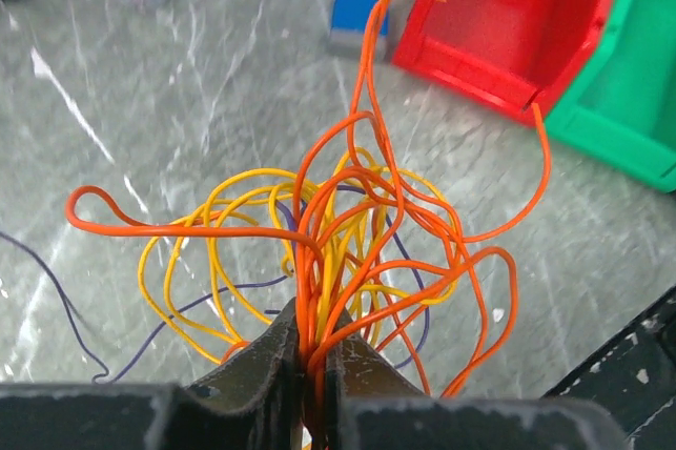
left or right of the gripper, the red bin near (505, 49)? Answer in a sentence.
Compared with the jaws, the red bin near (505, 49) is off to the right.
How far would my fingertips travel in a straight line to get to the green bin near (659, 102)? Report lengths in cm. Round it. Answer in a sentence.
The gap between the jaw tips and the green bin near (659, 102) is about 40 cm.
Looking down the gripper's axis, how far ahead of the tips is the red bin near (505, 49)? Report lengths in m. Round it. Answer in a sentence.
Along where the gripper points, the separation between its tips and the red bin near (505, 49) is 0.29 m.
